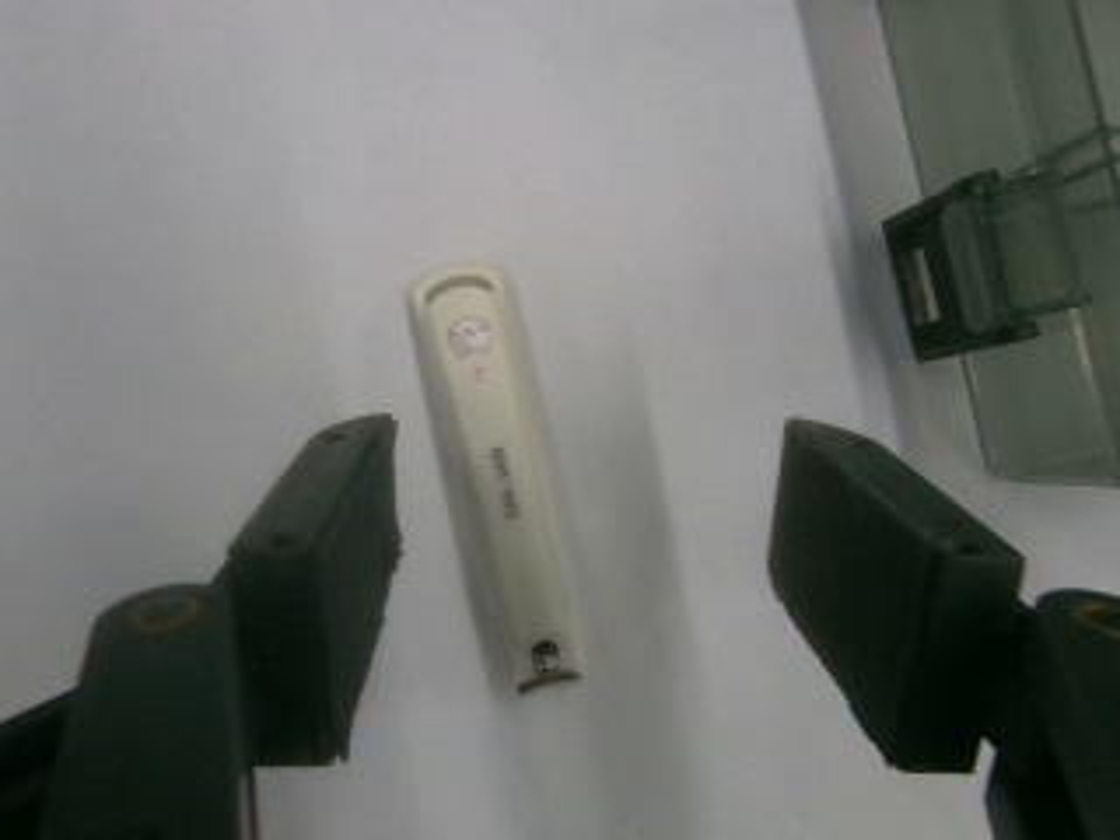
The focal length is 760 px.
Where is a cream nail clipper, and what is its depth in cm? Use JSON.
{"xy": [470, 334], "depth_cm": 12.7}
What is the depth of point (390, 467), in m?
0.097
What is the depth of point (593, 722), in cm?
13.3
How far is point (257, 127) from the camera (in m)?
0.131
